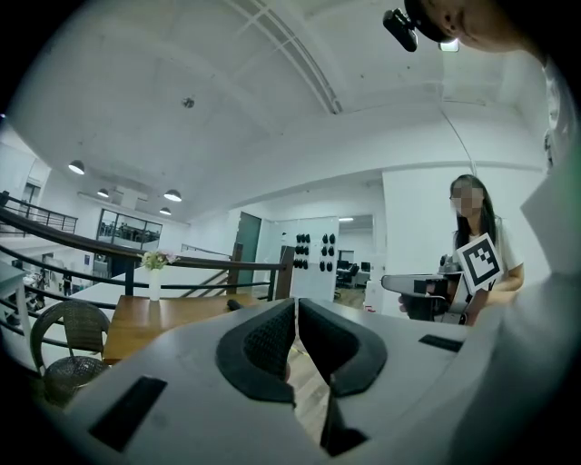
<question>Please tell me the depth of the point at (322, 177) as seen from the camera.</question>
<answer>around 6 feet</answer>
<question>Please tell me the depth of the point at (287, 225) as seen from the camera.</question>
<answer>around 15 feet</answer>
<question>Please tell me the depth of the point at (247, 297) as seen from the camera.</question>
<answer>around 4 feet</answer>
